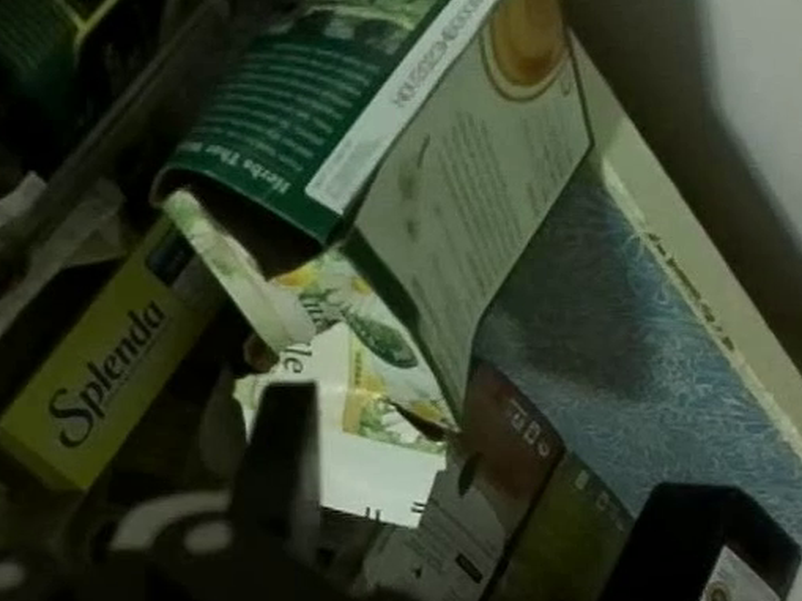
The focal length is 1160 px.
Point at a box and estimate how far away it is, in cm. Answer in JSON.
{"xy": [364, 175], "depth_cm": 26.7}
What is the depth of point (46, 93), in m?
0.276
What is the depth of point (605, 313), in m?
0.445
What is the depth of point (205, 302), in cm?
51.2
